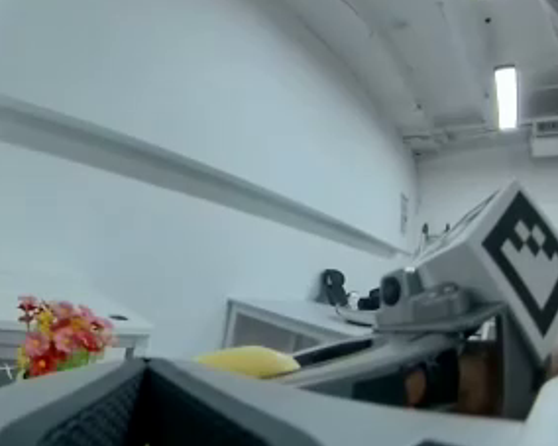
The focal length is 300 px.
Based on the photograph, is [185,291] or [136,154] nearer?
[136,154]

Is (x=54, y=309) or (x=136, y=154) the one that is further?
(x=136, y=154)

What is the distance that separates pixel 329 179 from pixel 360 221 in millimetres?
724

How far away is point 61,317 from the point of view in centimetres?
29.6

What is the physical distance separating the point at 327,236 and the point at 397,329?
268.7 centimetres

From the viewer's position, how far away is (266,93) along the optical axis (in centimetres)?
193.7

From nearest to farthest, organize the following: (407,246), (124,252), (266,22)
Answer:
(124,252), (266,22), (407,246)

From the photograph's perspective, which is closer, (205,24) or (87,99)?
(87,99)

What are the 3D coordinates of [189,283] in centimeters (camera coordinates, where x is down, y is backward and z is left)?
(35.1, -161.1, 48.3)

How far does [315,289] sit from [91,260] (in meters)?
1.965

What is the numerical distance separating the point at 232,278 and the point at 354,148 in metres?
1.842

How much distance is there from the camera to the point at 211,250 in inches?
68.27

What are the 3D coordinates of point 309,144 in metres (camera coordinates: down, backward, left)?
(-0.590, -2.332, -0.247)

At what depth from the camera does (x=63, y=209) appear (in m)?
1.040

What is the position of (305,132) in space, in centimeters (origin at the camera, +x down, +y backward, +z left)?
(-67.3, -229.5, -22.0)

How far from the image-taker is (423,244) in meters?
4.623

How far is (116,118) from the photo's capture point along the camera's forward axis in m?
1.100

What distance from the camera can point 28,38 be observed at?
2.489 feet

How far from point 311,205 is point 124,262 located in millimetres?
1465

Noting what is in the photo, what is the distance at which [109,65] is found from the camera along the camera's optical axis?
3.476 feet

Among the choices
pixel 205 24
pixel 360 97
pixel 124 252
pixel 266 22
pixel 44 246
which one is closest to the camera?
pixel 44 246

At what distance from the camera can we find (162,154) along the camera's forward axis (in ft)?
4.507

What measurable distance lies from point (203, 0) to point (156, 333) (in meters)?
1.977
